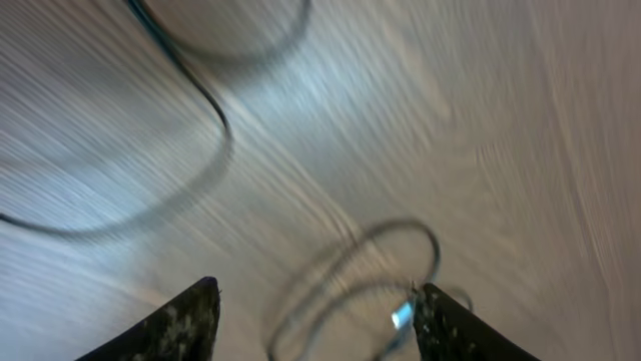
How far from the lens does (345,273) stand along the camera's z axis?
31.9 centimetres

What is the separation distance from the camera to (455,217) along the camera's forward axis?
1.084 ft

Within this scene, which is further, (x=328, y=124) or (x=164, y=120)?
(x=328, y=124)

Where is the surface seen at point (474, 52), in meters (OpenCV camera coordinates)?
(0.120, -0.102, 0.255)

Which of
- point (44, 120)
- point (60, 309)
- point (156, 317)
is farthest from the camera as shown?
point (60, 309)

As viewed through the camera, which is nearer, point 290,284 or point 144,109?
point 144,109

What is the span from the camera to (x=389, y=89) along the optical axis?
247 mm

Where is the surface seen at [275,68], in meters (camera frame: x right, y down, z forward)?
(-0.030, -0.075, 0.216)

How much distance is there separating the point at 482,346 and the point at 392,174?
0.750 feet

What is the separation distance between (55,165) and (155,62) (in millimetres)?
92

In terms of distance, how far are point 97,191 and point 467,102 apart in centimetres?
28.9

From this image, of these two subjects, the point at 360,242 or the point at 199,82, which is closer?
the point at 199,82

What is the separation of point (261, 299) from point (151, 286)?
9.5 centimetres

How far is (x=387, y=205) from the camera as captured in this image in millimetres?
297

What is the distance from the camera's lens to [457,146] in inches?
11.45

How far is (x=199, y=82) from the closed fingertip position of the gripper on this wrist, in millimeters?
166

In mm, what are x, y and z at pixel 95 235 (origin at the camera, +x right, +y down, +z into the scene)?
(-161, 38, 230)

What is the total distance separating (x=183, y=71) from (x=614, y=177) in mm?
475

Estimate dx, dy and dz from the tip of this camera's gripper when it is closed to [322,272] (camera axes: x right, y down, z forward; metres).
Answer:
(0.001, 0.052, 0.214)

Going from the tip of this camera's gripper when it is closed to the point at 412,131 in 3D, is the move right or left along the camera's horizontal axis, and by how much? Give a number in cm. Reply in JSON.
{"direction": "right", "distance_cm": 7.6}

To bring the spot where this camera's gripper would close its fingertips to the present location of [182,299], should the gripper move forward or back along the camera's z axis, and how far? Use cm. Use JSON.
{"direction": "back", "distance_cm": 1.7}

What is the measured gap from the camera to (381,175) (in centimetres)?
28.1

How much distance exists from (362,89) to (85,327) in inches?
11.36

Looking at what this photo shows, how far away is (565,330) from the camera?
1.733 feet

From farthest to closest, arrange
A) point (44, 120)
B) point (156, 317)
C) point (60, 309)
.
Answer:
point (60, 309) → point (44, 120) → point (156, 317)

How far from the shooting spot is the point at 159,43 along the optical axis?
0.191 metres

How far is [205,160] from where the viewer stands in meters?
0.230
